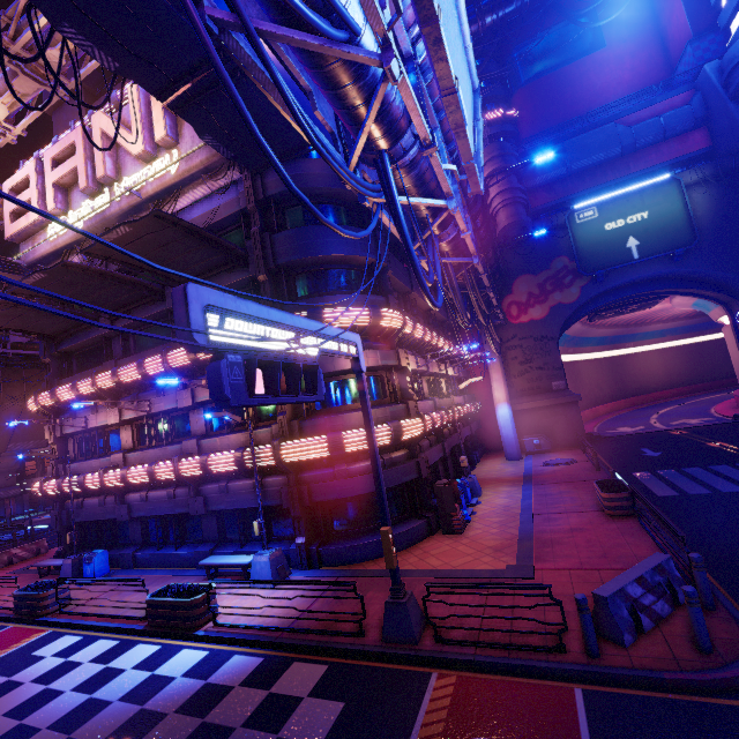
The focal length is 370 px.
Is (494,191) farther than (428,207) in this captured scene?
Yes

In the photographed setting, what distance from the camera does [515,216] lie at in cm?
2784

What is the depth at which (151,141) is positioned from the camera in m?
16.4

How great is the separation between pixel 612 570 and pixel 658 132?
3519 cm

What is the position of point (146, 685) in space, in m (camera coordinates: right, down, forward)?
(-5.30, 7.49, 8.77)

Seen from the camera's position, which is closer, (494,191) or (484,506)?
(484,506)

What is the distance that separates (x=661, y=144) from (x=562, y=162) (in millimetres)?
7081

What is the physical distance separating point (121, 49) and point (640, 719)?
58.8ft

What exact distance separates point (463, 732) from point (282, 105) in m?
11.0

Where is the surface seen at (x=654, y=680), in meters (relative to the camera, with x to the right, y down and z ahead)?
(4.81, 5.25, 6.24)

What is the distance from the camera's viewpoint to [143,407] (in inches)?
699

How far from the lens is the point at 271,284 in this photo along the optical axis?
15.2m

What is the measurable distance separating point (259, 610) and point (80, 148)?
71.7ft

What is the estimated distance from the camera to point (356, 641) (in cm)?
870

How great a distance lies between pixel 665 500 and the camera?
14.7m

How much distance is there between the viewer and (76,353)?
830 inches

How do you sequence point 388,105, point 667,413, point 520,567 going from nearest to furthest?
point 388,105, point 520,567, point 667,413

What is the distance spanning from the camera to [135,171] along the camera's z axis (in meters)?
17.1

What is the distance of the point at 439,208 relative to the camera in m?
11.4

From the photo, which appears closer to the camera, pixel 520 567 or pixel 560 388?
pixel 520 567

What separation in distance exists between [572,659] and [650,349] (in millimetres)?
64694

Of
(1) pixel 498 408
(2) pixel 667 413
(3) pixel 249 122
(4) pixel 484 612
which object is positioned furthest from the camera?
(2) pixel 667 413

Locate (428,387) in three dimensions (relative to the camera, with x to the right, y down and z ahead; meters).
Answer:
(3.69, 1.11, 22.95)
